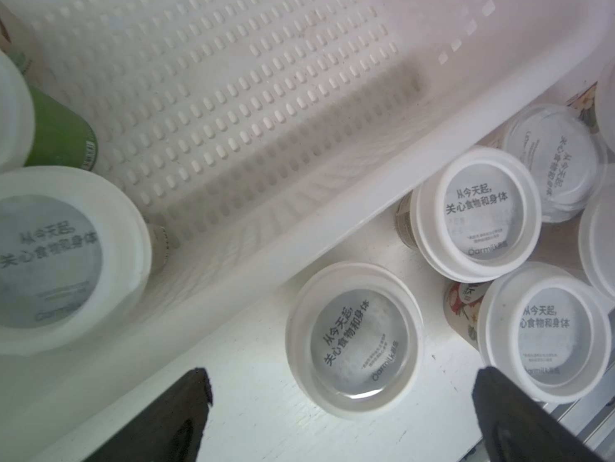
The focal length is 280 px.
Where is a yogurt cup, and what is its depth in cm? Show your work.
Position in the image: (469, 216)
Opposite edges: (424, 256), (533, 181)
Size in the image = √((533 − 424)² + (256 − 181)²) = 132 px
Physical size ≈ 7.0 cm
Distance from the camera = focal length × physical size ÷ size in the image = 280 × 7.0 ÷ 132 = 14.8 cm
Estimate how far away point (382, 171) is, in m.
0.11
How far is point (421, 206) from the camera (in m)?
0.15
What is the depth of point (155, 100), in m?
0.19
